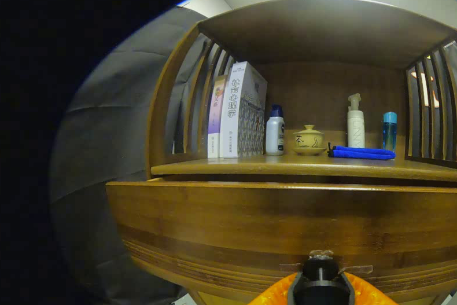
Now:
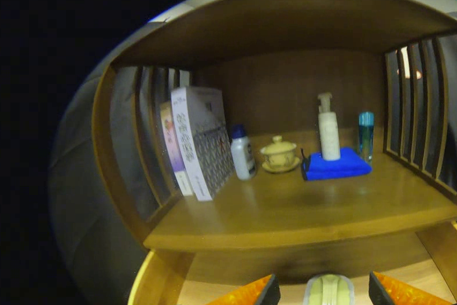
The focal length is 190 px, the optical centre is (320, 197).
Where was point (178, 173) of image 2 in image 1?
[211, 134]
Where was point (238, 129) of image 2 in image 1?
[277, 108]
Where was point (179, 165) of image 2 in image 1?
[215, 127]
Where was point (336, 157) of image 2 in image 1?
[361, 147]
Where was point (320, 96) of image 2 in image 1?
[350, 97]
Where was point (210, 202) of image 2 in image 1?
[234, 158]
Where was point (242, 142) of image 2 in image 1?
[277, 119]
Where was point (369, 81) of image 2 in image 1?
[393, 94]
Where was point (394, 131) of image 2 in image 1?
[415, 135]
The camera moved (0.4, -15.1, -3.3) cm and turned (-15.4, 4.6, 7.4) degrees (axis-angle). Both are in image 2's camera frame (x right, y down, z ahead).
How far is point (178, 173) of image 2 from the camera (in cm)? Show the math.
In image 1: (211, 134)
Lens distortion: too large to triangulate
Depth by eye ≈ 31.1 cm
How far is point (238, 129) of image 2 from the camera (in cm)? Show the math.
In image 1: (277, 108)
Lens distortion: too large to triangulate
Depth by eye ≈ 33.1 cm
